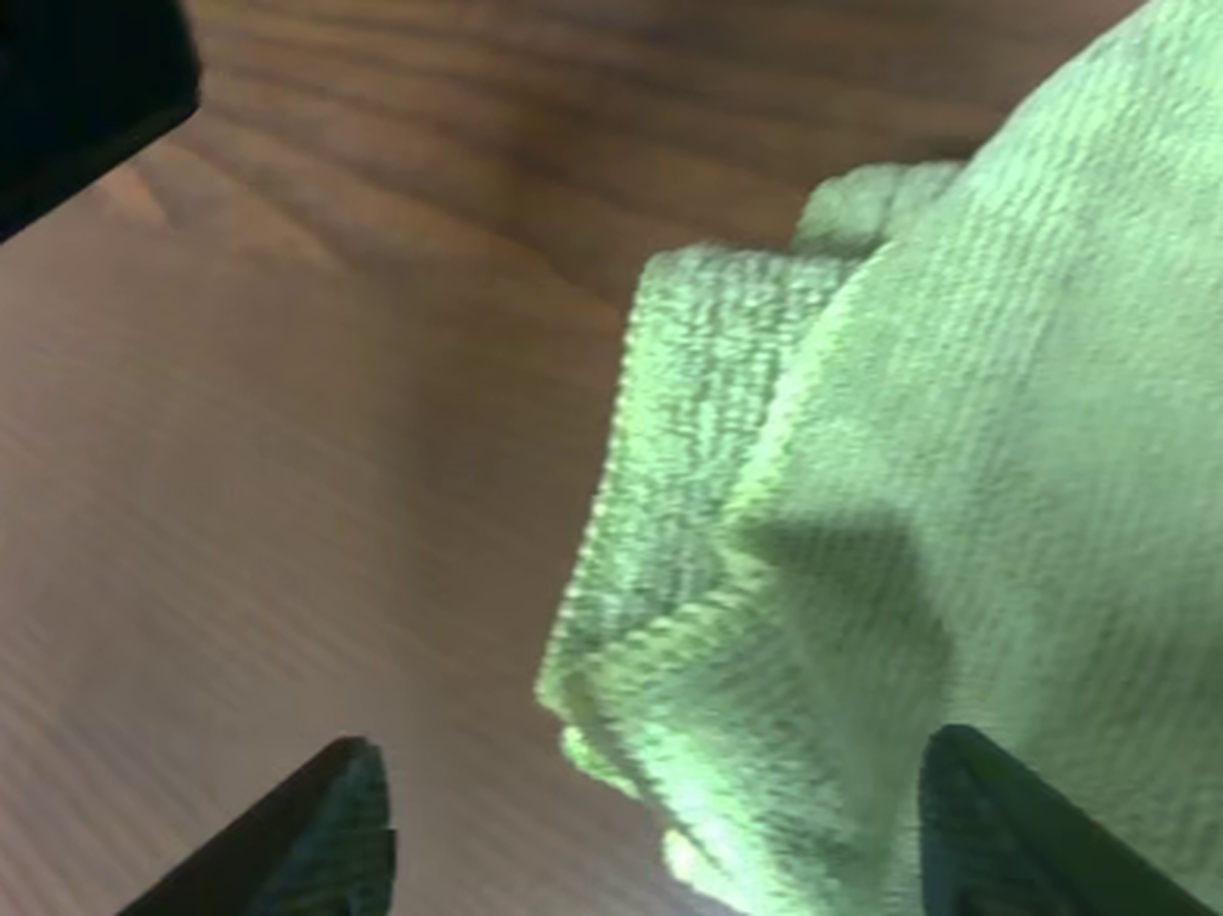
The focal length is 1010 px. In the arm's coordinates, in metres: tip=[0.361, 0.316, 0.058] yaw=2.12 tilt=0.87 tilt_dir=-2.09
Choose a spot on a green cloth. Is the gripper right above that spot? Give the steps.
Green cloth: pixel (1122, 465)
Spot straight below the gripper: (680, 806)
Error right in the picture ≈ 0.045 m
Error up in the picture ≈ 0.035 m
Picture right, in the arm's axes = (cos(yaw), sin(yaw)) = (cos(2.12), sin(2.12)) = (-0.522, 0.853)
Picture up, in the arm's axes = (-sin(yaw), cos(yaw)) = (-0.853, -0.522)
Move = error right × picture right + error up × picture up = 0.045 × (-0.522, 0.853) + 0.035 × (-0.853, -0.522) = (-0.053, 0.020) m
New position = tip + move = (0.361, 0.316) + (-0.053, 0.020) = (0.308, 0.336) m
Length of the move = √((-0.053)² + 0.020²) = 0.057 m
Lined up (within 0.02 m)? 0.057 ≥ 0.02, so no
